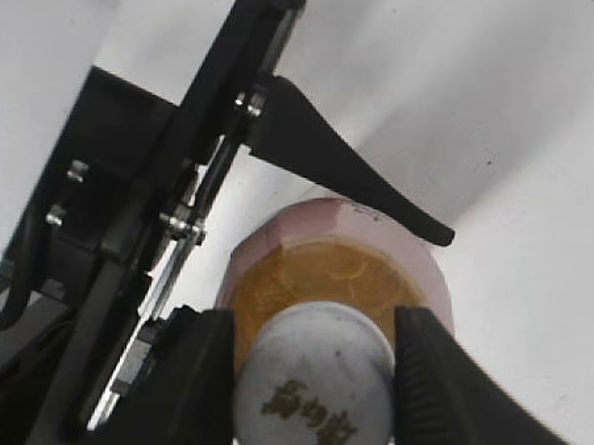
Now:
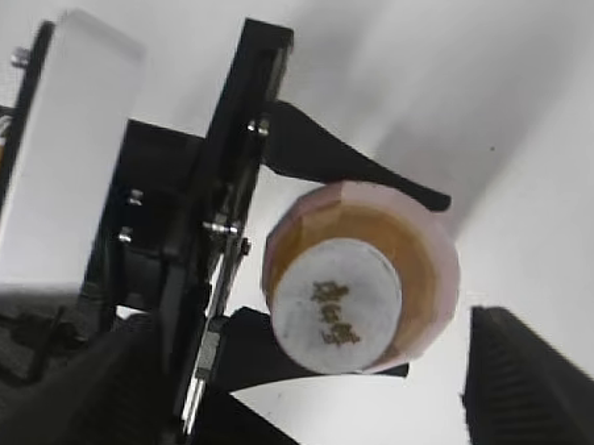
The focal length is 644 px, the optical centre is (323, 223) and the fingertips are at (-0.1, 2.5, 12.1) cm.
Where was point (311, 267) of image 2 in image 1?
[288, 352]
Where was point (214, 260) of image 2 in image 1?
[161, 250]
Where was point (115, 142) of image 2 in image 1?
[59, 121]
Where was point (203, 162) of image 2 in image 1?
[171, 139]
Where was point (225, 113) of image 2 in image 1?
[210, 79]
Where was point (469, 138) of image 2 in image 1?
[468, 145]
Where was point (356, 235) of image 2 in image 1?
[347, 293]
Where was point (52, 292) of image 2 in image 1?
out of view
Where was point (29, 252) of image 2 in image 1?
out of view
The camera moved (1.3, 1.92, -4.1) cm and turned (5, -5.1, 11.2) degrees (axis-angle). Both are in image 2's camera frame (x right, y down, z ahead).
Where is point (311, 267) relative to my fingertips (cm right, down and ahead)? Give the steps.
Same point in image 1: (288, 352)
Lens distortion: small
With the camera's turn undone = (288, 352) rotated by (-5, 5.1, -11.2) degrees = (377, 410)
Parallax in y = 410 - 267 = 143 px
Pixels from centre = 410 - 223 = 187 px
Depth = (focal length · move down - pixels from centre · move ahead) / parallax = (644 · 1.92 - 187 · (-4.1)) / 143 = (1236.48 - (-766.7)) / 143 = 2003.18 / 143 = 14.0 cm
Right of the camera = (x - centre x) · depth / focal length = (311 - 323) · 14.0 / 644 = -0.3 cm
Down from the camera = (y - centre y) · depth / focal length = (267 - 223) · 14.0 / 644 = 1.0 cm
Offset = (right, down, depth) - fingertips = (-0.3, 1.0, 14.0) - (-0.1, 2.5, 12.1) = (-0.2, -1.5, 1.9) cm
Between the fingers? no
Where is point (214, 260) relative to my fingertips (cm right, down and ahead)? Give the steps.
Same point in image 1: (161, 250)
Lens distortion: small
With the camera's turn undone = (161, 250) rotated by (-5, 5.1, -11.2) degrees = (233, 331)
Parallax in y = 331 - 260 = 71 px
Pixels from centre = 331 - 223 = 108 px
Depth = (focal length · move down - pixels from centre · move ahead) / parallax = (644 · 1.92 - 108 · (-4.1)) / 71 = (1236.48 - (-442.8)) / 71 = 1679.28 / 71 = 23.7 cm
Right of the camera = (x - centre x) · depth / focal length = (214 - 323) · 23.7 / 644 = -4.0 cm
Down from the camera = (y - centre y) · depth / focal length = (260 - 223) · 23.7 / 644 = 1.4 cm
Offset = (right, down, depth) - fingertips = (-4.0, 1.4, 23.7) - (-0.1, 2.5, 12.1) = (-3.9, -1.1, 11.6) cm
Between the fingers? no
